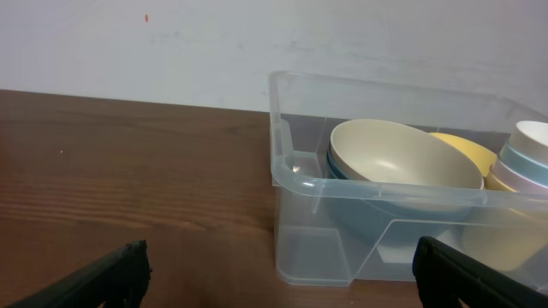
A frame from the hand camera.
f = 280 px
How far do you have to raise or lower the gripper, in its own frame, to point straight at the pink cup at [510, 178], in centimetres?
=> Down: 6.0 cm
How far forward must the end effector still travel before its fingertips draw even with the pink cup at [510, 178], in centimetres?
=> 15.1 cm
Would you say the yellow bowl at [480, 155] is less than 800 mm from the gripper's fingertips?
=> Yes
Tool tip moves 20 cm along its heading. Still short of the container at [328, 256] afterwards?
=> No
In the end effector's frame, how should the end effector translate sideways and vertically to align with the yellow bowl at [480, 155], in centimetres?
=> Right: 30.6 cm, down: 10.9 cm
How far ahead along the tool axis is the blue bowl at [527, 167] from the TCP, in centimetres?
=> 14.5 cm
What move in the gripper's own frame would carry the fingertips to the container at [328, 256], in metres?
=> Right: 0.050 m, down: 0.129 m, forward: 0.123 m
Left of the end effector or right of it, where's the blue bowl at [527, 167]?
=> Right
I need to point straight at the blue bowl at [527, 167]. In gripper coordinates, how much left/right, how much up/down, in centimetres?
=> Right: 22.4 cm, down: 4.5 cm
